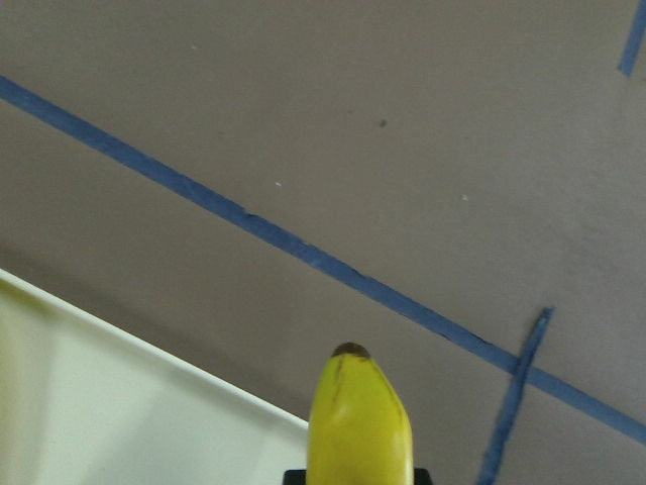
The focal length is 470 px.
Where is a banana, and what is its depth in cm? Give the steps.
Pixel: (359, 439)
Edge pixels: (311, 413), (406, 413)
Size in the image = 406 - 311 = 95 px
True size ≈ 3.0 cm
Depth = focal length * true size / size in the image = 470 * 3.0 / 95 = 14.8 cm
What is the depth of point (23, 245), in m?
0.21
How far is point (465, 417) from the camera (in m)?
0.24
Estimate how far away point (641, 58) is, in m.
0.31
